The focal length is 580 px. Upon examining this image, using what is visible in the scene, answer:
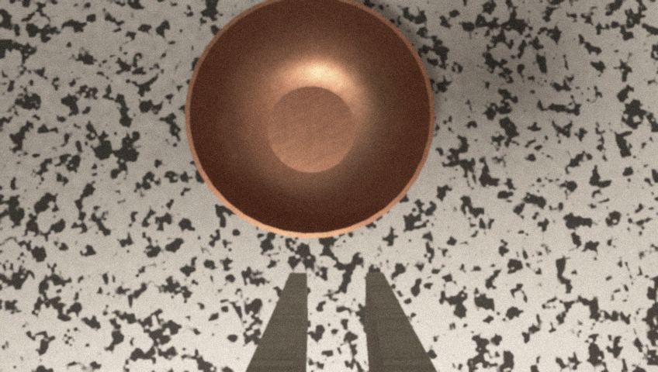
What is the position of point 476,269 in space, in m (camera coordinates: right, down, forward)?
(0.108, 0.061, 0.427)

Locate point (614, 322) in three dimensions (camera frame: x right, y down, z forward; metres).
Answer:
(0.209, 0.100, 0.425)

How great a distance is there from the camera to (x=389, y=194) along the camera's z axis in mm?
389

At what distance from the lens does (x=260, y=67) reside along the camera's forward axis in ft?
1.384

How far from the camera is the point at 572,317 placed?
42.5cm

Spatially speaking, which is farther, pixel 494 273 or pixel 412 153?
pixel 494 273

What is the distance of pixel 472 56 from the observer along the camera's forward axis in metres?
0.443

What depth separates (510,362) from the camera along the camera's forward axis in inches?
16.57

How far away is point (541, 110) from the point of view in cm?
44.0

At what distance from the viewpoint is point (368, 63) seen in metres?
0.419

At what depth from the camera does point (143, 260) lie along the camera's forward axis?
423 millimetres

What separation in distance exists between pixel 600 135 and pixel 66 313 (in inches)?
16.32

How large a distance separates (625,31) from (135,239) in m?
0.402

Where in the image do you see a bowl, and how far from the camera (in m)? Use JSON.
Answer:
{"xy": [309, 116], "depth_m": 0.432}

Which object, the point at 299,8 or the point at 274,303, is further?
the point at 274,303

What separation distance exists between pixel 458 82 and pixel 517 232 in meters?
0.120

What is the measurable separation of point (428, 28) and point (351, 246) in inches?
6.94
